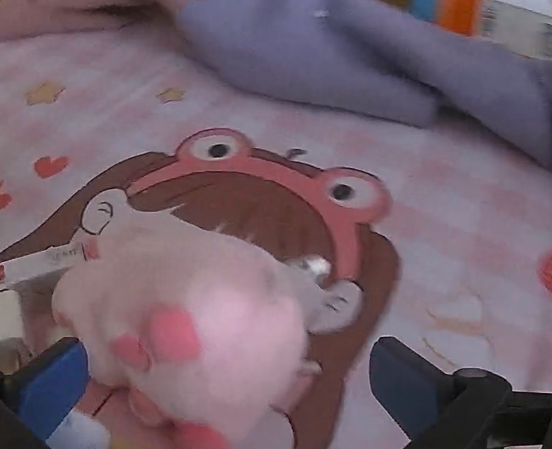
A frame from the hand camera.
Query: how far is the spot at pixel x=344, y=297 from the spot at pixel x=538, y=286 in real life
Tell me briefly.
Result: I get 11.2cm.
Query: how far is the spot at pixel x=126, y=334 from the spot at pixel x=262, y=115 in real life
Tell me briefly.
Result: I get 22.7cm.
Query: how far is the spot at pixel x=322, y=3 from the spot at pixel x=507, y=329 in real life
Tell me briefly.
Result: I get 25.1cm.
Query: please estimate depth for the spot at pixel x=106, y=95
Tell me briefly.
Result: I'd estimate 38.6cm.
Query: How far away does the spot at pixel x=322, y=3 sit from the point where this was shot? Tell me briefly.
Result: About 35.5cm from the camera.
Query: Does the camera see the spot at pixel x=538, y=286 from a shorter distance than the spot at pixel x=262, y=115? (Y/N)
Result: Y.
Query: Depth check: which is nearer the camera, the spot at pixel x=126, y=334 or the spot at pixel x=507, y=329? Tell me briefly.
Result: Going with the spot at pixel x=126, y=334.
